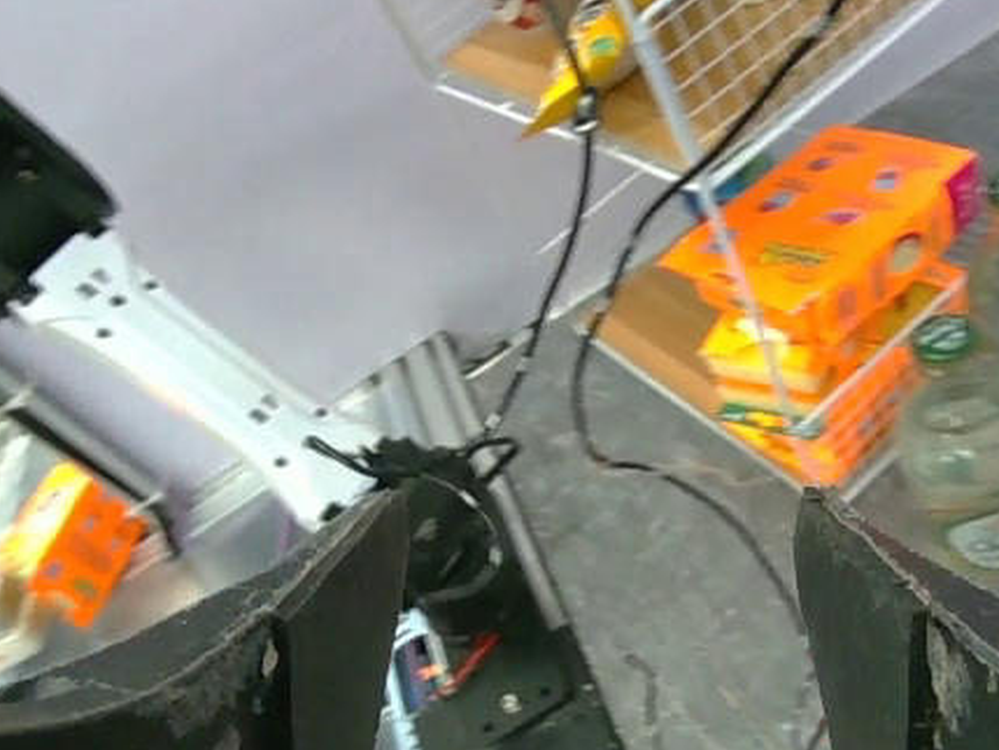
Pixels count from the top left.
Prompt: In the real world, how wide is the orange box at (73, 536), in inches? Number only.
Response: 4.1

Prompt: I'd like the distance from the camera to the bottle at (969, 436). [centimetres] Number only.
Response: 39.6

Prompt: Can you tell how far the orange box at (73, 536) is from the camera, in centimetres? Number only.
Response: 76.6

